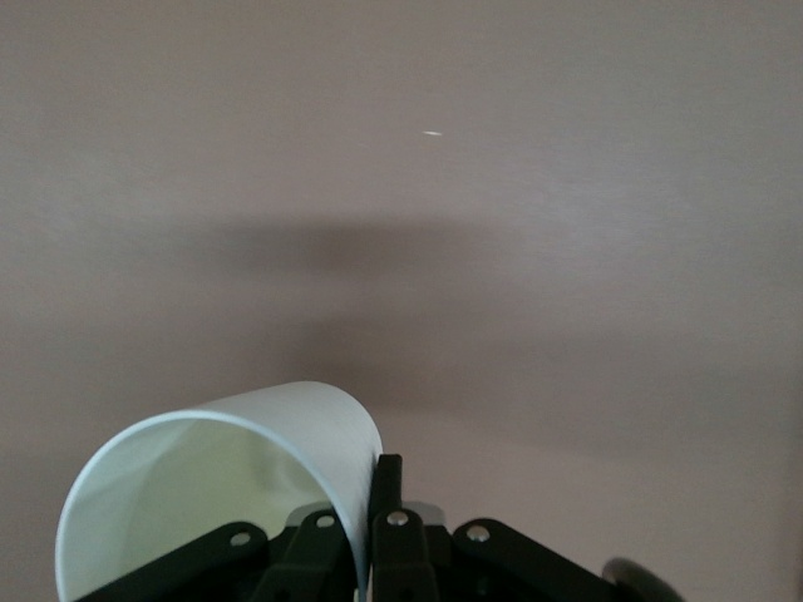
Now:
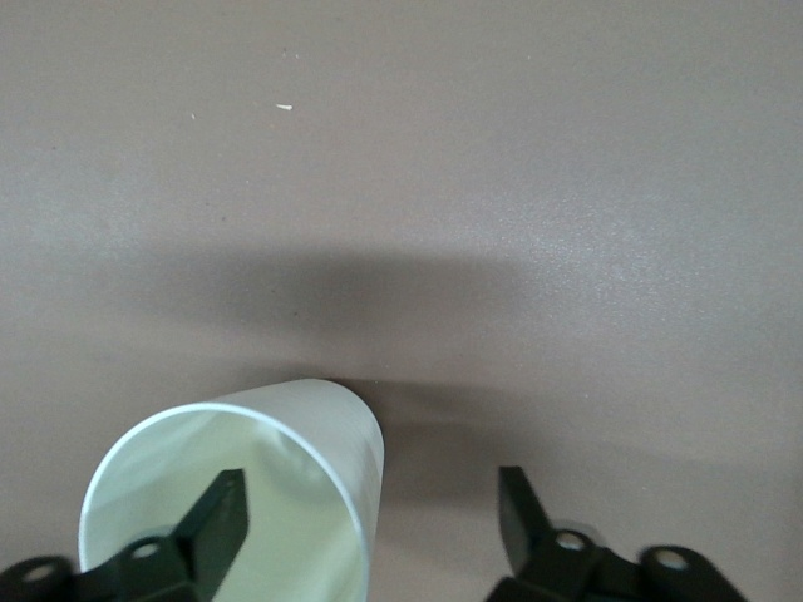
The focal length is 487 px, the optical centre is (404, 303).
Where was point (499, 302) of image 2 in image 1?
[604, 260]
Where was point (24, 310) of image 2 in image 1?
[252, 299]
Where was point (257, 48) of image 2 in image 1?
[414, 92]
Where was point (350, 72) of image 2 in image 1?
[485, 105]
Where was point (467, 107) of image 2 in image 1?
[573, 124]
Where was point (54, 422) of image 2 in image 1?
[283, 376]
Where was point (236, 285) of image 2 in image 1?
[412, 266]
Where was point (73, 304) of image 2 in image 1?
[289, 291]
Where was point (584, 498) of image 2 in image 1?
[668, 387]
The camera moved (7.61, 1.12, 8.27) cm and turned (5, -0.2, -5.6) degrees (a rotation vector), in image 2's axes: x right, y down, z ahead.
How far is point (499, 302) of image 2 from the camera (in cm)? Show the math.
In image 1: (604, 260)
Lens distortion: small
With the camera's turn undone = (604, 260) rotated by (-5, 0.2, 5.6) degrees = (607, 322)
Shift in x = 607 - 499 = 108 px
Pixels from centre = 607 - 404 = 203 px
Depth = (focal length * move right - pixels from centre * move ahead) / shift = (487 * 7.61 - 203 * 8.27) / 108 = (3706.07 - 1678.81) / 108 = 2027.26 / 108 = 18.8 cm
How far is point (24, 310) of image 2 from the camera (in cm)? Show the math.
In image 1: (252, 299)
Lens distortion: small
With the camera's turn undone = (252, 299) rotated by (-5, 0.2, 5.6) degrees = (253, 327)
Shift in x = 253 - 24 = 229 px
Pixels from centre = 253 - 404 = -151 px
Depth = (focal length * move right - pixels from centre * move ahead) / shift = (487 * 7.61 - (-151) * 8.27) / 229 = (3706.07 - (-1248.77)) / 229 = 4954.84 / 229 = 21.6 cm
